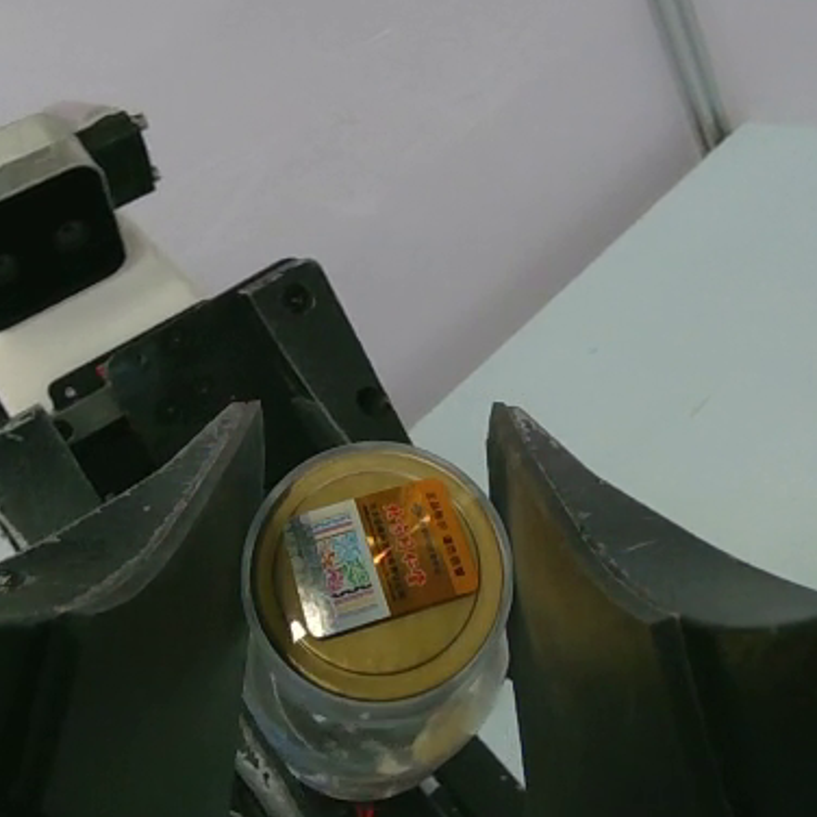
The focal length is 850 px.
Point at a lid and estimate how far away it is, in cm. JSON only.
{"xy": [396, 659], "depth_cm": 11.1}
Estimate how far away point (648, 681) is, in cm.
6.2
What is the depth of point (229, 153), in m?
0.770
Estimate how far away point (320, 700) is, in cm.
11.1
